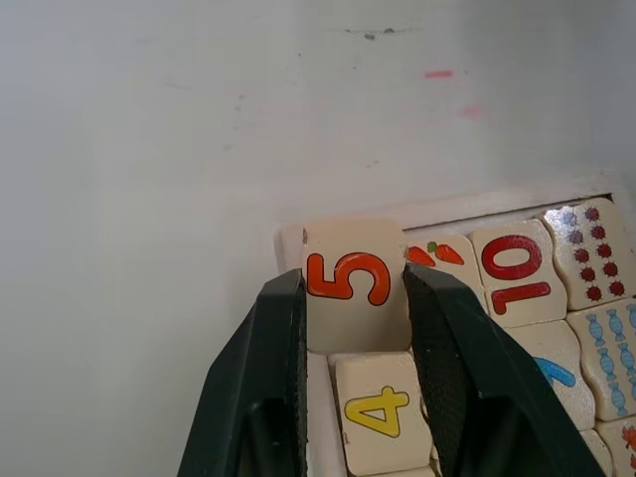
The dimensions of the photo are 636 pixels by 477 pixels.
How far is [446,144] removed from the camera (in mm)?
149

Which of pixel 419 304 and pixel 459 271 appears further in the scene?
pixel 459 271

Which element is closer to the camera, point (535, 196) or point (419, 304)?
point (419, 304)

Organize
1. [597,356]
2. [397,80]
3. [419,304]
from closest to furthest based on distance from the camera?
[419,304], [597,356], [397,80]

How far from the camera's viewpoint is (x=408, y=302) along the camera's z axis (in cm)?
9.5

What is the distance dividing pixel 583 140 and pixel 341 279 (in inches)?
4.73

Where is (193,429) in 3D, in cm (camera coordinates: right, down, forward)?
(-1.8, 2.8, 5.7)

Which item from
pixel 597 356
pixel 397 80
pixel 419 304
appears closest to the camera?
pixel 419 304

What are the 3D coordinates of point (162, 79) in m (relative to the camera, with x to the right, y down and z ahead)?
(-0.061, -0.063, 0.152)

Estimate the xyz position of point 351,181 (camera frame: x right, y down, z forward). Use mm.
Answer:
(12, -22, 146)

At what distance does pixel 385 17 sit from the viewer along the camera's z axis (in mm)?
158

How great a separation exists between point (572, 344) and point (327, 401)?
8.5cm

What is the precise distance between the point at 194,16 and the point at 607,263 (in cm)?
18.3

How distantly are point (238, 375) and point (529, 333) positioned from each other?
0.356 feet

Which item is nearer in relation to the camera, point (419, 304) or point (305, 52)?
point (419, 304)

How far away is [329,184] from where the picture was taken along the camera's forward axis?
0.479 ft

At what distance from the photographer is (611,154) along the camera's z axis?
5.81 inches

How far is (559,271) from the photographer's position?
0.135 metres

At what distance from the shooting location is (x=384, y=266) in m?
0.098

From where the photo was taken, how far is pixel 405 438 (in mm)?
125

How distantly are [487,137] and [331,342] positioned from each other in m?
0.105

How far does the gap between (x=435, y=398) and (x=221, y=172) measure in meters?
0.108

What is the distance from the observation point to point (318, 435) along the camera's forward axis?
0.423 ft
